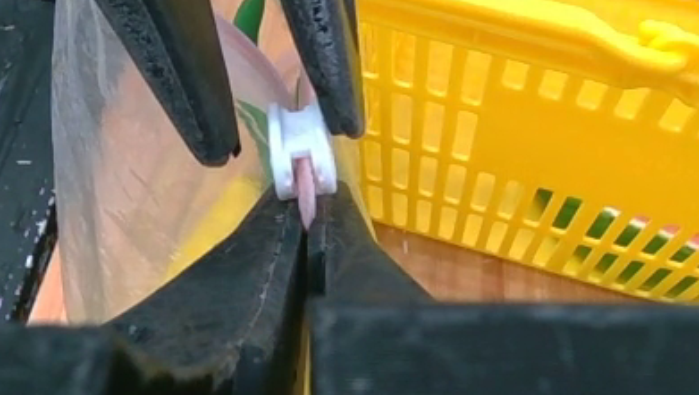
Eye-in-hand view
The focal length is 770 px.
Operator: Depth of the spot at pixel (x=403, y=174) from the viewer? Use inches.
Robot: 16.2
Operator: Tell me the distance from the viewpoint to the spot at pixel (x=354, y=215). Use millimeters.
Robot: 122
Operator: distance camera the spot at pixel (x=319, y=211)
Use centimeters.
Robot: 12.4
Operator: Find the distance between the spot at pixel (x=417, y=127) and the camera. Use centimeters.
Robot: 35.8
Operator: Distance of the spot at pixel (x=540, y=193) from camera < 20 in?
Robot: Yes.
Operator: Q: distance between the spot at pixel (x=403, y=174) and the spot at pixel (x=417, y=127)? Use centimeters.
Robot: 5.6
